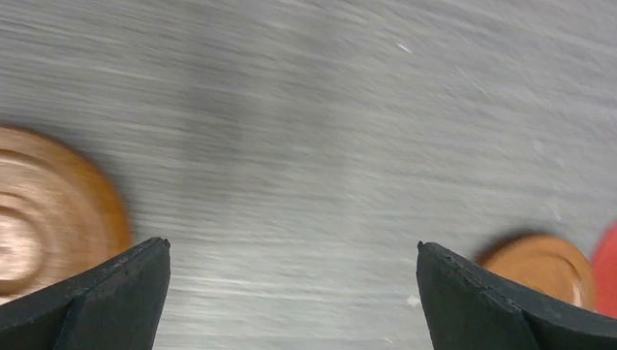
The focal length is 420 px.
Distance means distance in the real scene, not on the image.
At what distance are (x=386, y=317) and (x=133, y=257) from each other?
0.174 metres

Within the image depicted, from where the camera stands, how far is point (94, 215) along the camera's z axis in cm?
18.6

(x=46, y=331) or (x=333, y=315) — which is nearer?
(x=46, y=331)

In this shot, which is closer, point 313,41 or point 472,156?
point 313,41

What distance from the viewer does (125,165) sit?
19.0 cm

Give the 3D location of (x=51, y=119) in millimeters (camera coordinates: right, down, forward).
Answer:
(-111, -24, 179)

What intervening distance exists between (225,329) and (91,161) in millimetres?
108

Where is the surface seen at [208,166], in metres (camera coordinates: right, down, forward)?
(-0.048, -0.004, 0.202)

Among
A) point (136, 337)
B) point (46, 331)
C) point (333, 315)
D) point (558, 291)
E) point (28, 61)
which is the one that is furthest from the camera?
point (558, 291)

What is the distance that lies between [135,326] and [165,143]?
10.0 cm

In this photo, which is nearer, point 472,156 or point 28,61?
point 28,61

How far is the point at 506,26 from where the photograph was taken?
237 mm

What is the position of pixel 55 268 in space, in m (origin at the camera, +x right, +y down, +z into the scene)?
(-0.117, 0.043, 0.188)

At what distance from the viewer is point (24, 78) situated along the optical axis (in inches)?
6.81

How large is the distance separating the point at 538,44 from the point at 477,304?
20.3 cm

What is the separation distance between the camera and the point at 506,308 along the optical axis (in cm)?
8.5

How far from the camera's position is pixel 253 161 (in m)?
0.208

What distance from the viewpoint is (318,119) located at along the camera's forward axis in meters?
0.214

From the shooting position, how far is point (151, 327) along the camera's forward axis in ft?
0.416

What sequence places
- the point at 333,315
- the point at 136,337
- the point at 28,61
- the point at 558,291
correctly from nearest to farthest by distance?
the point at 136,337 < the point at 28,61 < the point at 333,315 < the point at 558,291

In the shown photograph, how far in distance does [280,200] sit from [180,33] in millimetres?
91

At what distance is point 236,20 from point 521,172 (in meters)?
0.188

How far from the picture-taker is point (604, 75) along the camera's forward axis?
0.263 metres
